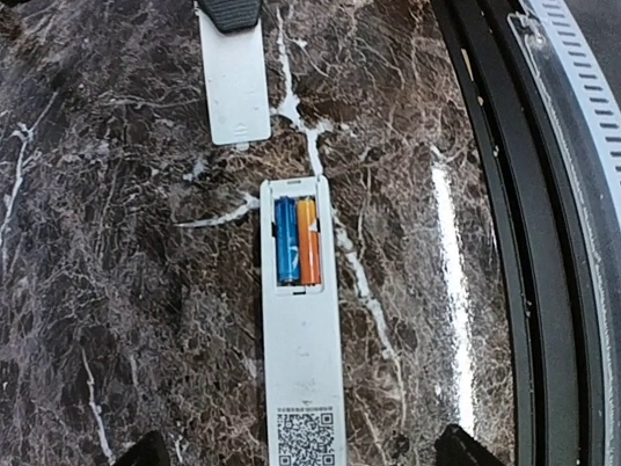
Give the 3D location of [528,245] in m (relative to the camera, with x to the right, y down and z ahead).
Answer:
(0.123, 0.006, 0.201)

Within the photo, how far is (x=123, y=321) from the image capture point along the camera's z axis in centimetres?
20.8

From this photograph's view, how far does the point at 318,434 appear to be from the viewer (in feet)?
0.53

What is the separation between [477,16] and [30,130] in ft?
1.21

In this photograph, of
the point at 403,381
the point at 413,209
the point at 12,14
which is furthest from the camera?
the point at 12,14

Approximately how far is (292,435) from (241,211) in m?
0.12

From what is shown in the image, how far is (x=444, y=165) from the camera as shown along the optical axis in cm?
22.0

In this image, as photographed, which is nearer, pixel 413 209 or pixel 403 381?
pixel 403 381

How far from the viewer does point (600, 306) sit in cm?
18.1

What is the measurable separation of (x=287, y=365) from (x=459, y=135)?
164 mm

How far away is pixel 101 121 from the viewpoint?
0.842 ft

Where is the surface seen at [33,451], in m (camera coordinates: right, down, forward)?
(-0.178, 0.141, 0.185)

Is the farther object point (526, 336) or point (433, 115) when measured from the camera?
point (433, 115)

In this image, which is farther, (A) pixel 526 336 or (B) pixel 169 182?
(B) pixel 169 182

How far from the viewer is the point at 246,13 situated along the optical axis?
13.2 centimetres

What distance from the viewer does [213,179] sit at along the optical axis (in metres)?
0.23

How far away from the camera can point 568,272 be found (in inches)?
7.72

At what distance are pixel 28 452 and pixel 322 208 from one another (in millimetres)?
244

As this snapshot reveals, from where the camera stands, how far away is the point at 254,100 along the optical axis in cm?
14.8

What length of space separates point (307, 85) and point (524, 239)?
16.3 cm

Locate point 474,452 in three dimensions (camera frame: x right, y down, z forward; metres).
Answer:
(0.038, 0.050, 0.076)

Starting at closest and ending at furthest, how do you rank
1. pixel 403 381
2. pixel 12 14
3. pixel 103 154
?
pixel 403 381
pixel 103 154
pixel 12 14

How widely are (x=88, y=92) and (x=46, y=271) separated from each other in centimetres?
14.6
